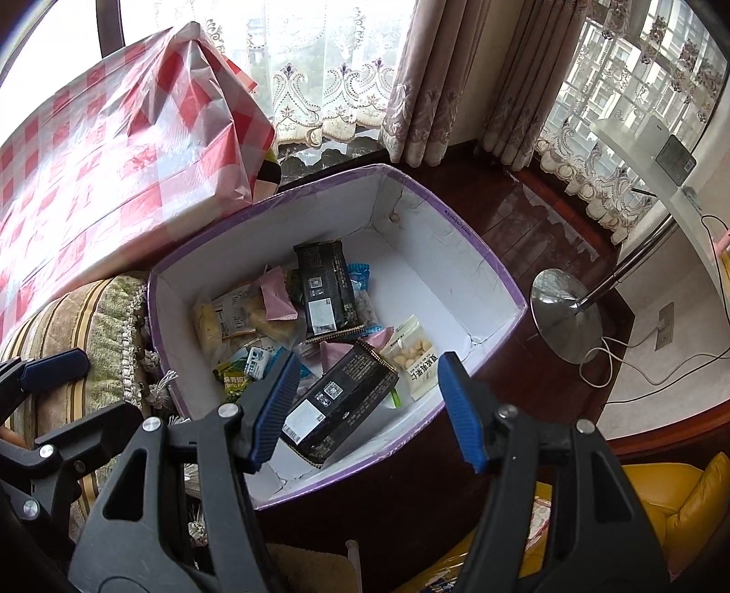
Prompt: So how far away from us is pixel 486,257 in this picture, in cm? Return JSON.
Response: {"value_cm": 27.8}

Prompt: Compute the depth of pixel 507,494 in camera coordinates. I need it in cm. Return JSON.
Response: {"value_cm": 4.4}

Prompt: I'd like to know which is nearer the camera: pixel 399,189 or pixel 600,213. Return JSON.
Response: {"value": "pixel 399,189"}

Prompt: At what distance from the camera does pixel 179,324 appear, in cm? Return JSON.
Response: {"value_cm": 24.5}

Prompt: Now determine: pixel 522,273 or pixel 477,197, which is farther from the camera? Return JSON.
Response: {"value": "pixel 477,197"}

